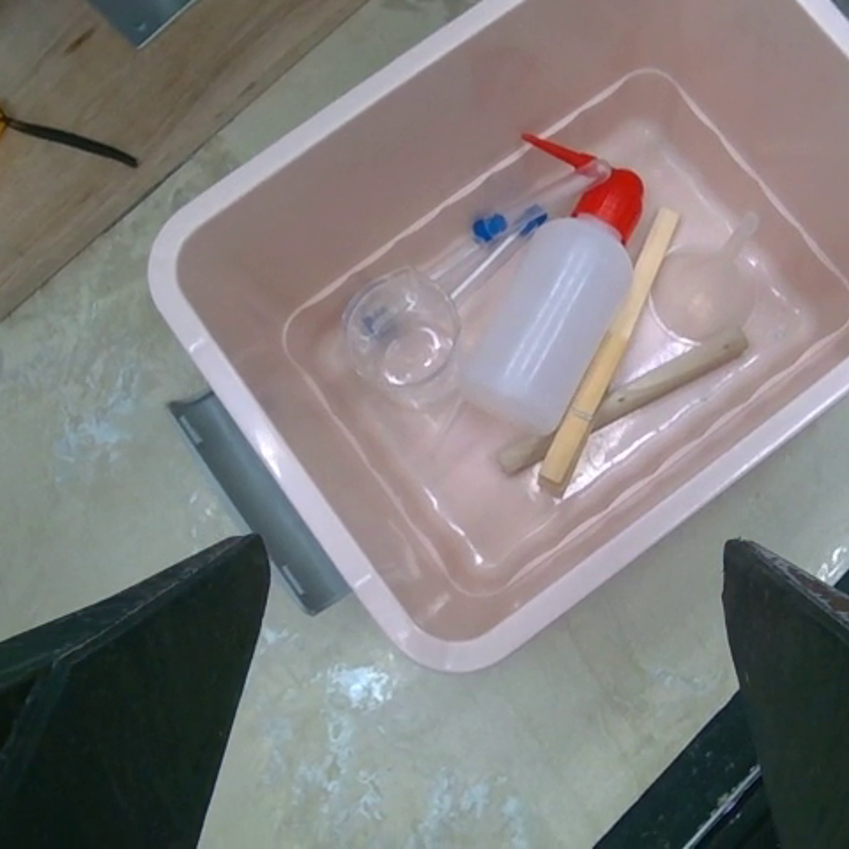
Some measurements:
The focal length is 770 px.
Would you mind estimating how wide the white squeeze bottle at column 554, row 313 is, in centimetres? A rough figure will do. About 6 cm, judging by the image.
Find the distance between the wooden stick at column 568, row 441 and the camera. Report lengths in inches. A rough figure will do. Around 16 in.
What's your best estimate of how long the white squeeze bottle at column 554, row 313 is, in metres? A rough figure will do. Looks like 0.15 m.
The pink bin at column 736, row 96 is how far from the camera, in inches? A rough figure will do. About 15 in from the camera.
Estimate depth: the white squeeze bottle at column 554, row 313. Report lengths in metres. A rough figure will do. The depth is 0.39 m.
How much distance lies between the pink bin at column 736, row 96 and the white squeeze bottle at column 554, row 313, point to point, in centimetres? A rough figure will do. It comes to 14 cm.
